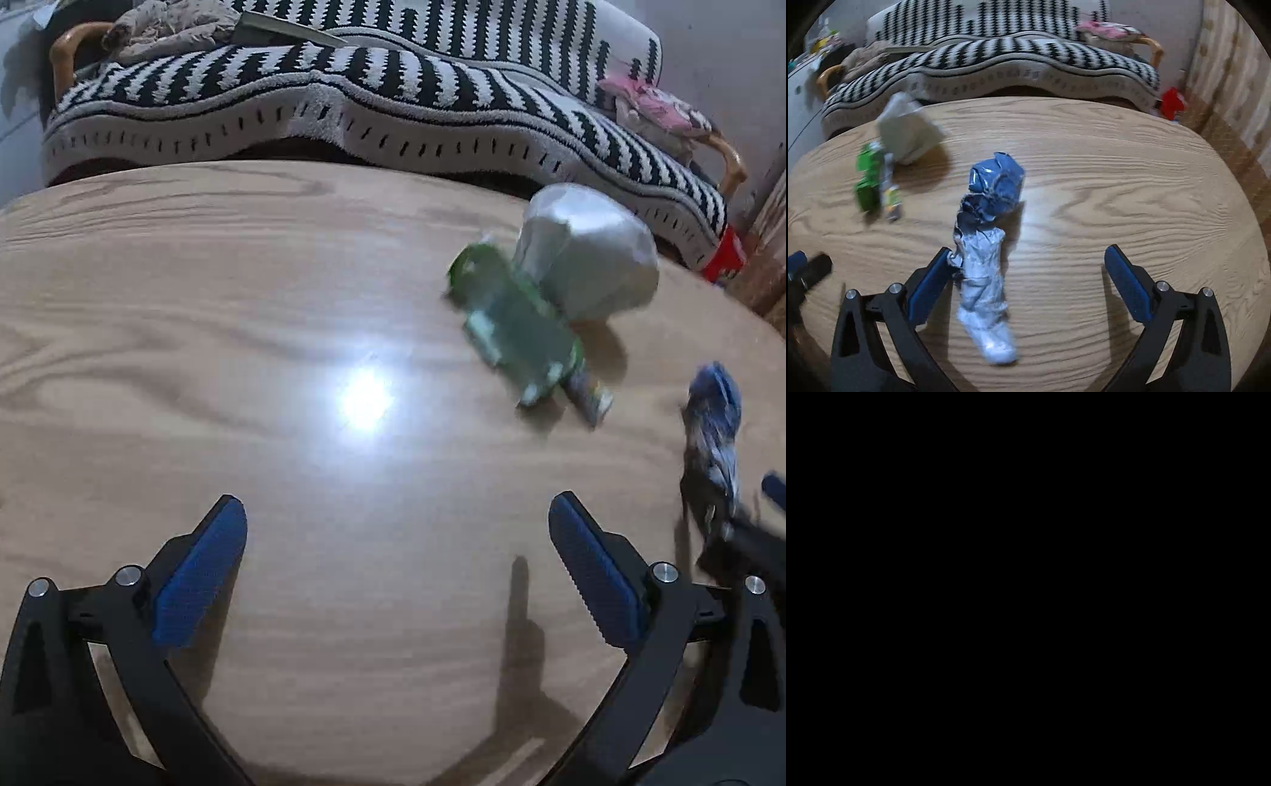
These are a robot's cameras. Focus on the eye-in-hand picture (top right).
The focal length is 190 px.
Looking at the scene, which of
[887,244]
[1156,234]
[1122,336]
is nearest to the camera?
[1122,336]

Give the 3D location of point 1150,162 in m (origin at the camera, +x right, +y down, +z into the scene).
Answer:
(0.143, -0.042, 0.185)

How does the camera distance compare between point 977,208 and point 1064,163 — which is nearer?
point 977,208

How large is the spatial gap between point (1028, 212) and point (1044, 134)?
0.335ft

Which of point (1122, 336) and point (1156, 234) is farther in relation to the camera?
point (1156, 234)

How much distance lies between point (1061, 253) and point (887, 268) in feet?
0.42

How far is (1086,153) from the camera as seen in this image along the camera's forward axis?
18.2 centimetres

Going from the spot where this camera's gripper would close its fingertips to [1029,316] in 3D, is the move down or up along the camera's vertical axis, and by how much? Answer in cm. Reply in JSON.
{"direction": "down", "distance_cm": 3.3}

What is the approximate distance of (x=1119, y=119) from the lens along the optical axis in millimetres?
239

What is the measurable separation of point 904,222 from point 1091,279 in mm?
143

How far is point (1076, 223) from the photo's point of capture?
0.433ft

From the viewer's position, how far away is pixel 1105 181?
0.16m

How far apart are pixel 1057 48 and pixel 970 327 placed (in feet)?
2.43

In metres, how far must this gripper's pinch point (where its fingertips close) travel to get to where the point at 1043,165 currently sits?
0.08

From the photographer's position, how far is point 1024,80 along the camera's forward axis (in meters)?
0.53

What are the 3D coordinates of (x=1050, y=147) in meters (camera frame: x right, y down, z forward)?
(0.020, -0.051, 0.182)

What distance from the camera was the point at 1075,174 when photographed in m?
0.16

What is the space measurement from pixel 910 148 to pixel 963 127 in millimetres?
83

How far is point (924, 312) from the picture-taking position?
0.205 ft

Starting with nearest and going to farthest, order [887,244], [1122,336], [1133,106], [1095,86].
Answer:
[1122,336] → [887,244] → [1095,86] → [1133,106]

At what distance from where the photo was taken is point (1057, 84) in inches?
21.73

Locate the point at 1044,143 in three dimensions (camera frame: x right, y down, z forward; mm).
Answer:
(15, -56, 185)

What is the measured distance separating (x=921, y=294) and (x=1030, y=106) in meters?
0.24

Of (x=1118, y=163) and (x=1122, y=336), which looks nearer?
(x=1122, y=336)

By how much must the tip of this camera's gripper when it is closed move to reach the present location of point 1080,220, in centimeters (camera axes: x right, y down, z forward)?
(3.6, -2.0, 0.5)

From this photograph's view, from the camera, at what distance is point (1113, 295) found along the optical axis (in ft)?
0.33

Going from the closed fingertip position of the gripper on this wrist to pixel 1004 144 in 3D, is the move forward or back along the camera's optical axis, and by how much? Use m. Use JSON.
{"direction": "forward", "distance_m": 0.050}
